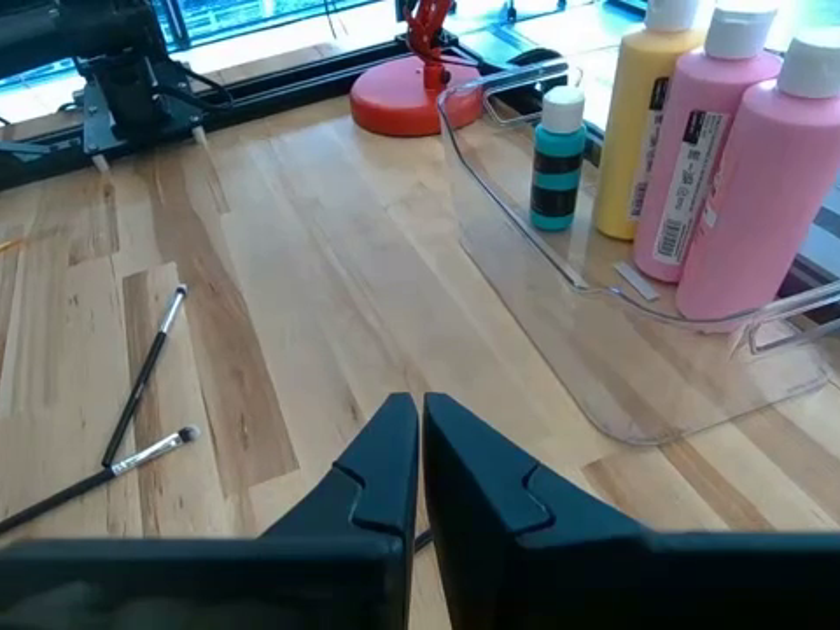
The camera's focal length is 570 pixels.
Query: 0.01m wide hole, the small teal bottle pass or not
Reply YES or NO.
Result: NO
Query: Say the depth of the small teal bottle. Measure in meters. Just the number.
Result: 0.388
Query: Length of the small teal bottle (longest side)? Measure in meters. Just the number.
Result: 0.104
